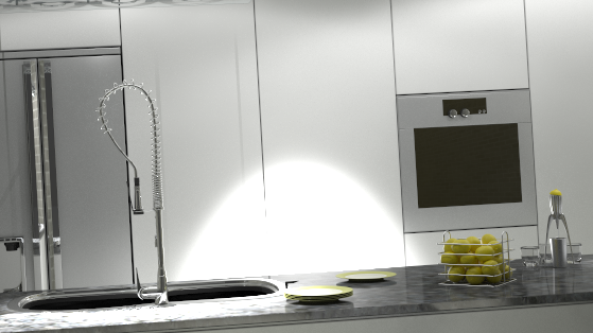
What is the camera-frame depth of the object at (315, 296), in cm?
297.9
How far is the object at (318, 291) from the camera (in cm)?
297.9
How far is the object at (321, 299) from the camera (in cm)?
297.9
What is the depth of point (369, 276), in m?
3.397
